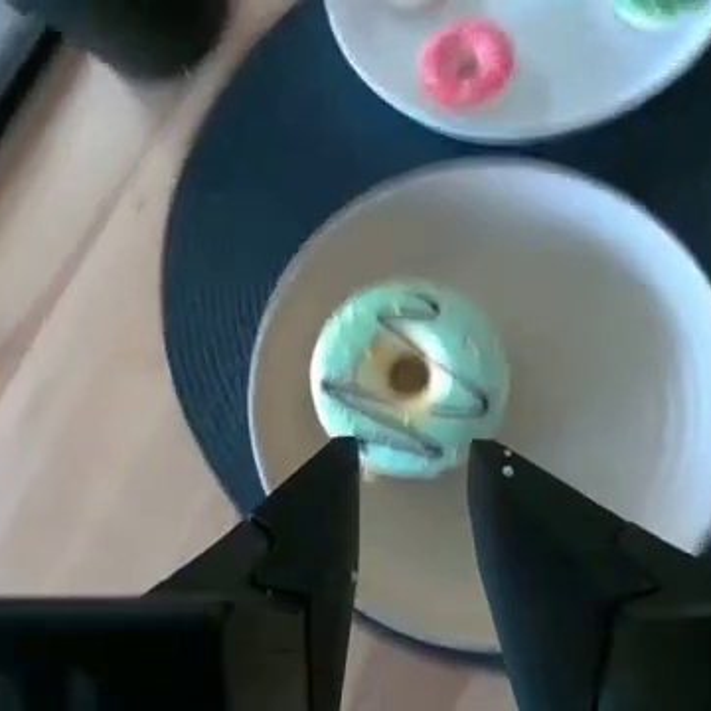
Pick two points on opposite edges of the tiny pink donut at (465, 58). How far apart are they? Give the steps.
Physical span ≈ 4.3 cm
Opposite edges: (422, 77), (512, 54)
Span in the image = √((512 − 422)² + (77 − 54)²) = 93 px
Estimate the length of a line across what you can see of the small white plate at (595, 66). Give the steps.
Physical span ≈ 14.8 cm
Opposite edges: (356, 72), (684, 72)
Span in the image = 684 − 356 = 328 px
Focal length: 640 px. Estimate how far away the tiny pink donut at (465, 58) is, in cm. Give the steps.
Depth = focal length × physical span / span in the image = 640 × 4.3 / 93 = 29.6 cm
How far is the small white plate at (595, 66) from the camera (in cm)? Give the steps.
Depth = focal length × physical span / span in the image = 640 × 14.8 / 328 = 28.9 cm
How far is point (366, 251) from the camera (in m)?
0.293
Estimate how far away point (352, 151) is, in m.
0.324
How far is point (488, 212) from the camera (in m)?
0.283
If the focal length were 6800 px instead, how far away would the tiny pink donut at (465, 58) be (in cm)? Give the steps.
Depth = focal length × physical span / span in the image = 6800 × 4.3 / 93 = 314.4 cm
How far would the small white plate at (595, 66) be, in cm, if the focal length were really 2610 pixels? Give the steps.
Depth = focal length × physical span / span in the image = 2610 × 14.8 / 328 = 117.8 cm
